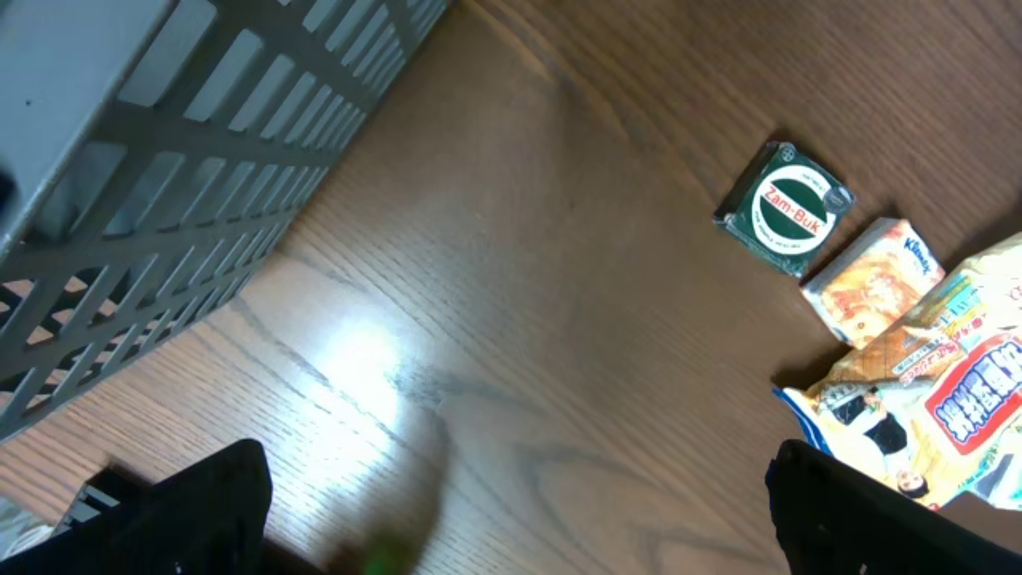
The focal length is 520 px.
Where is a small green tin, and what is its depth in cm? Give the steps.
Position in the image: (786, 206)
Edge pixels: (753, 251), (817, 165)
Span in pixels = √((817 − 753)² + (251 − 165)²) = 107 px
True span ≈ 6.5 cm
Depth = focal length × true span / span in pixels = 520 × 6.5 / 107 = 31.6 cm
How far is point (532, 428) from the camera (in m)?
0.37
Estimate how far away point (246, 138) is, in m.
0.16
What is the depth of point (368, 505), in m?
0.37
